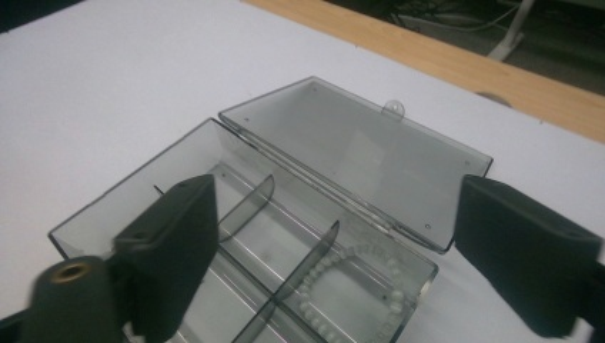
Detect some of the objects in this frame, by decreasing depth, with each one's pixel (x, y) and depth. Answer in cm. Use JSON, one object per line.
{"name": "clear plastic compartment box", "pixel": [318, 186], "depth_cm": 19.0}
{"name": "white bead bracelet", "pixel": [328, 330], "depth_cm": 17.2}

